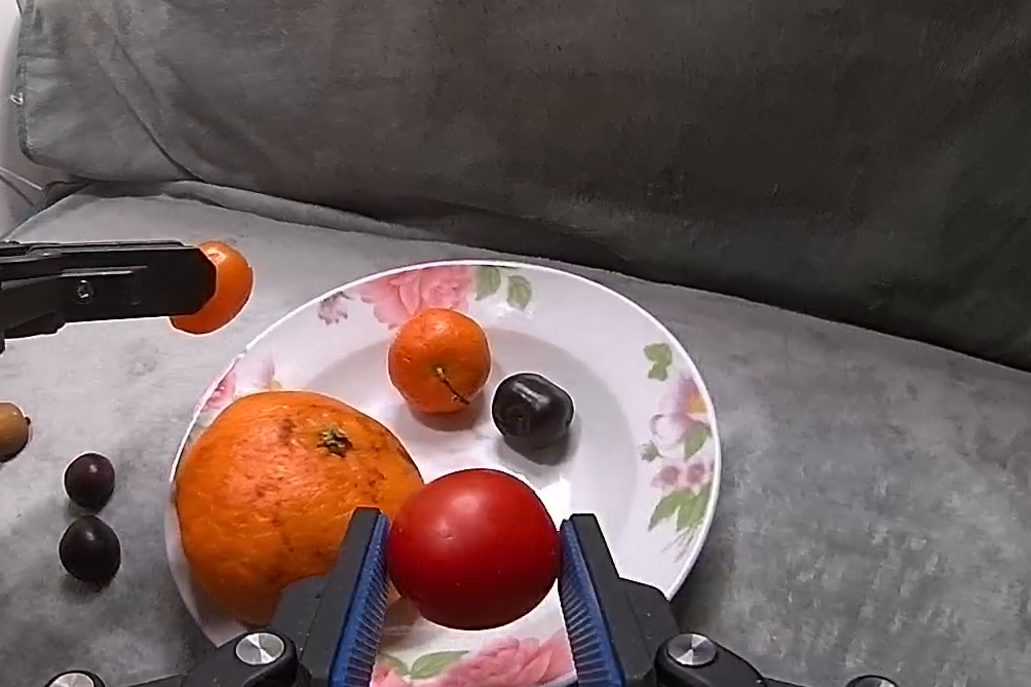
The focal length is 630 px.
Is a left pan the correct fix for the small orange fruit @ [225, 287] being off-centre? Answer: yes
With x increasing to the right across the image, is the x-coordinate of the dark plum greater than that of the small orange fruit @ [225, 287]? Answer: yes
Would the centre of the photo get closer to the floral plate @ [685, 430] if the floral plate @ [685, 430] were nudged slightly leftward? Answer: yes
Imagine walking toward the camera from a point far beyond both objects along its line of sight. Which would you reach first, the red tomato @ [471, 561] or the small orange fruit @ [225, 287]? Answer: the small orange fruit
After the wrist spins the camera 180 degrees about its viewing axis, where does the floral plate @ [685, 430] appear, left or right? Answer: left
